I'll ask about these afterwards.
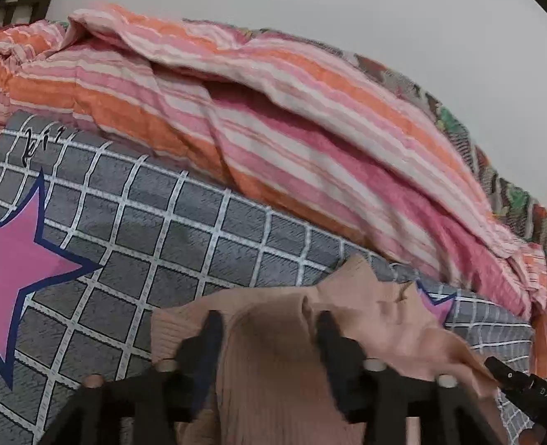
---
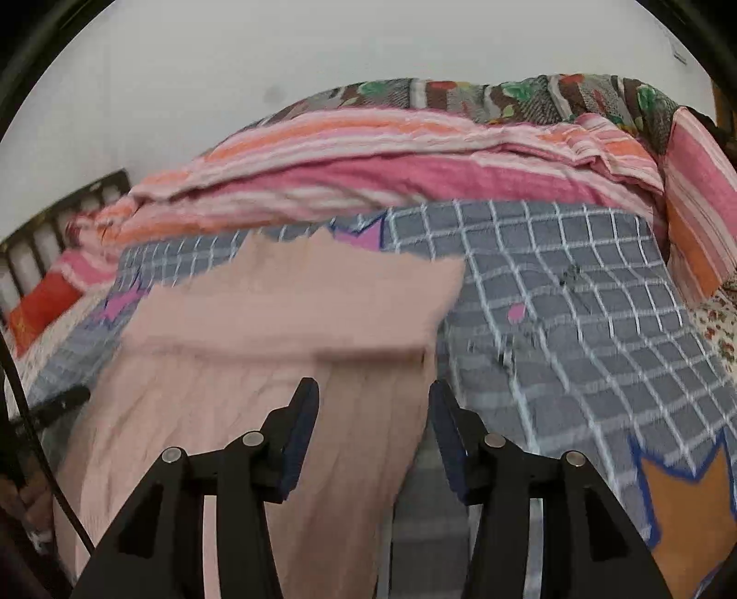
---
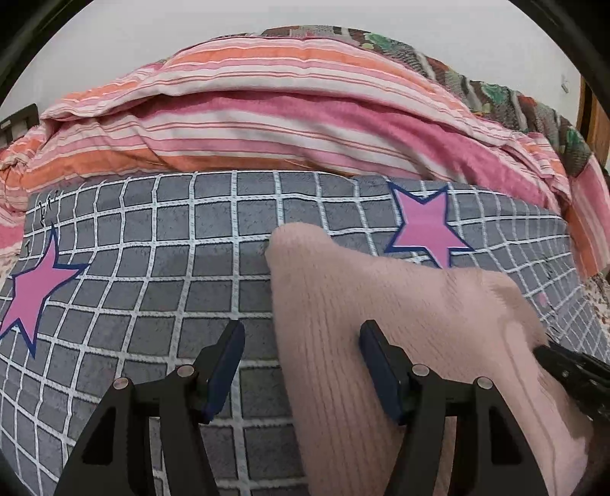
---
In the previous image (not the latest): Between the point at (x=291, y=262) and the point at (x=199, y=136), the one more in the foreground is the point at (x=291, y=262).
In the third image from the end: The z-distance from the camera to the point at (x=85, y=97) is 19.7 cm.
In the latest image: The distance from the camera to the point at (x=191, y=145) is 21.2 cm.
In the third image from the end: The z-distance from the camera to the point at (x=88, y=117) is 20.5 cm.
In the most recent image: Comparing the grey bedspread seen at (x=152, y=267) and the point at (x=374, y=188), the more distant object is the point at (x=374, y=188).
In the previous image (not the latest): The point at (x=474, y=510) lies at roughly 10.4 cm from the camera.
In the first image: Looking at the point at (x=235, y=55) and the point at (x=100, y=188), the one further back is the point at (x=235, y=55).
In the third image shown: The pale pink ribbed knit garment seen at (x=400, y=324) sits 12.0 cm from the camera.
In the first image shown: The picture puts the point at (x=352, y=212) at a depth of 25.8 cm.
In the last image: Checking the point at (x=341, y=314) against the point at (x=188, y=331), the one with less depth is the point at (x=341, y=314).
